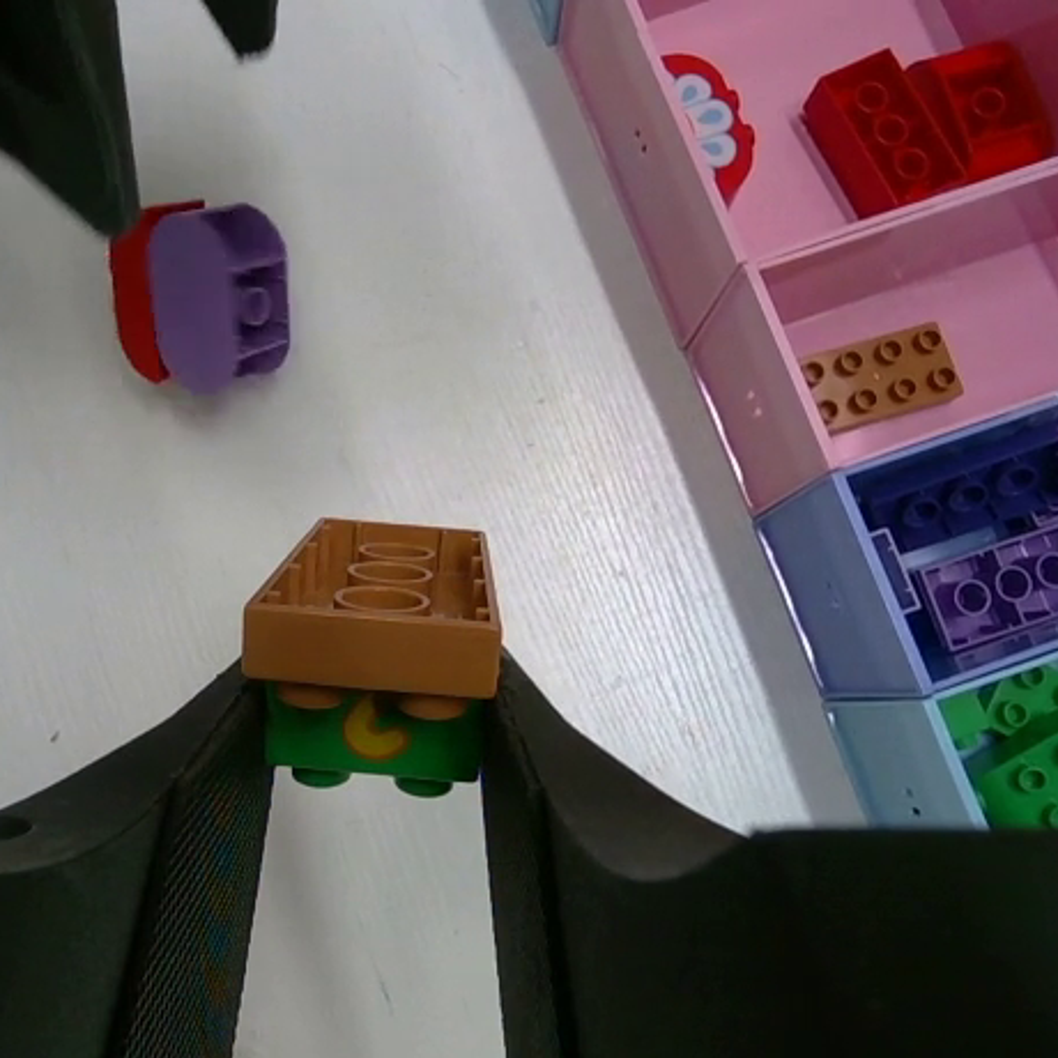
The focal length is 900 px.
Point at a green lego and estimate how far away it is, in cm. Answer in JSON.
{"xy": [357, 737], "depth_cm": 12.2}
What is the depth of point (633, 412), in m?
0.365
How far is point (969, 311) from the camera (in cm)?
36.4
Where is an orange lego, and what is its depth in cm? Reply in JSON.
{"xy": [884, 378], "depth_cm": 35.0}
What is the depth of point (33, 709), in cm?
35.2
